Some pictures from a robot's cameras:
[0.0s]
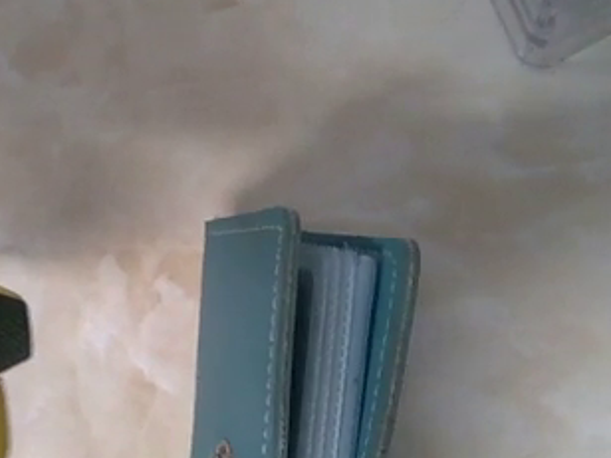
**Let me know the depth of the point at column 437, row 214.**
It's roughly 18.4 cm from the lens.

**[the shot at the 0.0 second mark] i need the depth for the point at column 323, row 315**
13.5 cm.

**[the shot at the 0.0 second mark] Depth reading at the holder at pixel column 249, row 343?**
Maybe 13.9 cm.

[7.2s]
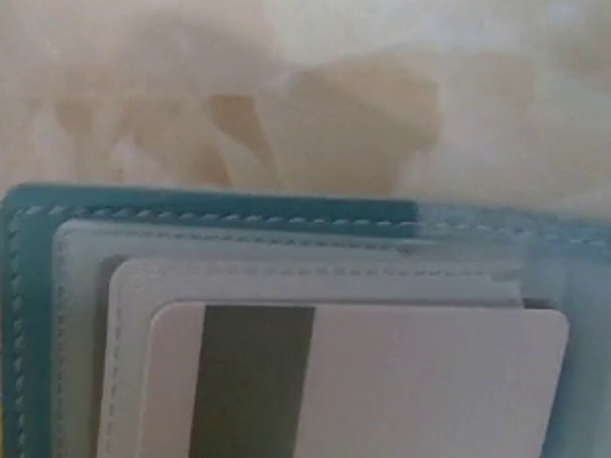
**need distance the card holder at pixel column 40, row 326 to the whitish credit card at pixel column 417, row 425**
Close to 5.1 cm.

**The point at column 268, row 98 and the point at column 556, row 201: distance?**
It comes to 4.7 cm.

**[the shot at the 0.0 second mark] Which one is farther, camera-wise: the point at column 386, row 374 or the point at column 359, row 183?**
Farther: the point at column 359, row 183

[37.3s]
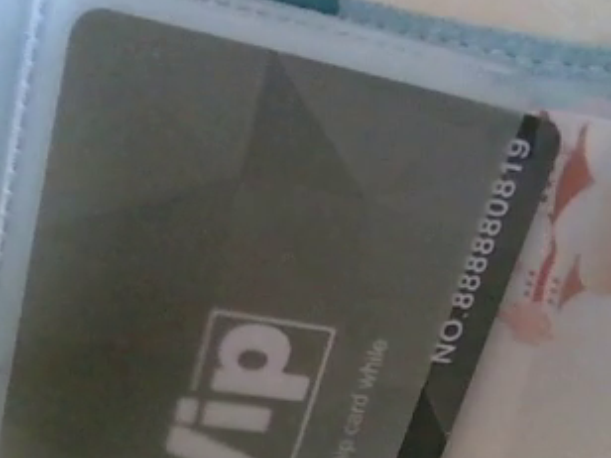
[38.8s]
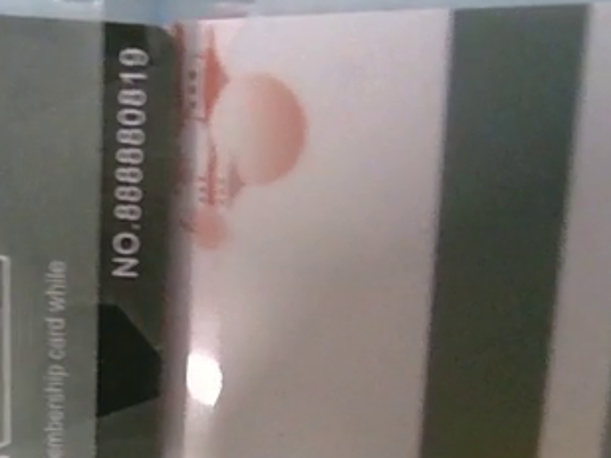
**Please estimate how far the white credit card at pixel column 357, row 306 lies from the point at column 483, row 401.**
~1.8 cm

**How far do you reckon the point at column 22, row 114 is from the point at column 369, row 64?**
It's about 4.1 cm.

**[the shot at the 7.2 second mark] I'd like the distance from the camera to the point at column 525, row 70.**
Looks like 11.1 cm.

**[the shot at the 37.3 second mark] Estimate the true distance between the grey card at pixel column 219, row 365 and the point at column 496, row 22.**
I'd say 5.9 cm.

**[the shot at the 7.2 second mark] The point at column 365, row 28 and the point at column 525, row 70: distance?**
It comes to 2.4 cm.

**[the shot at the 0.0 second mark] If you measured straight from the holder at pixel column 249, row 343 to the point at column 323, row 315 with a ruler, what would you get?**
Close to 1.5 cm.

